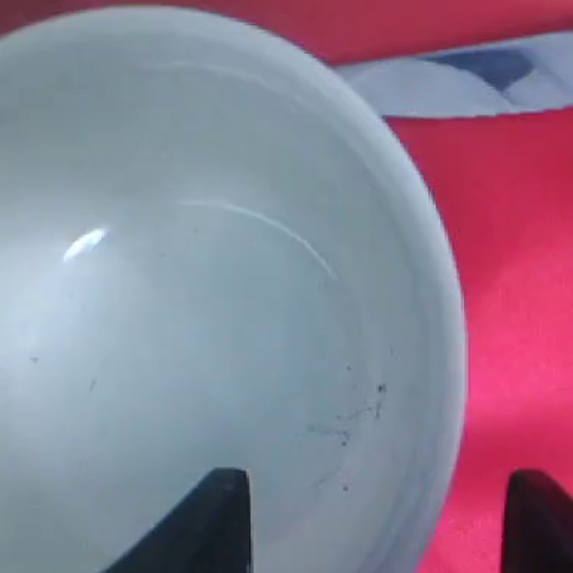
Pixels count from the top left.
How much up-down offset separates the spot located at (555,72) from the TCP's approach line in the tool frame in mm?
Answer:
up: 67 millimetres
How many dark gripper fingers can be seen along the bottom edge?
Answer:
Two
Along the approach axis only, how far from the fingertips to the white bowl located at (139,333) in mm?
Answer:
roughly 59 millimetres
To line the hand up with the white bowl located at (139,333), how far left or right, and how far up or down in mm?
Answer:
left: 55 millimetres, then up: 10 millimetres
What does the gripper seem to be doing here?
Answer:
Reaching for the rim of a bowl, perhaps to grasp or release it
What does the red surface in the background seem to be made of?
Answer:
It looks like it's made of fabric.
